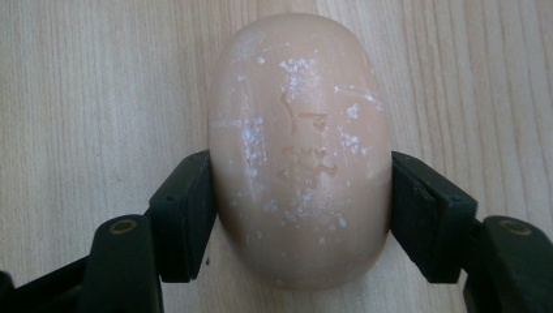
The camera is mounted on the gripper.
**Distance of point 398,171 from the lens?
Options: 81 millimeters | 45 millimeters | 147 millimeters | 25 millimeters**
81 millimeters

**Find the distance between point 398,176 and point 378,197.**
10 millimeters

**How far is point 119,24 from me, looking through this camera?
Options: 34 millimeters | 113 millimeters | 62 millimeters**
113 millimeters

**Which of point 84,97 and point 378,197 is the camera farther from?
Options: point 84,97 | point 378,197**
point 84,97

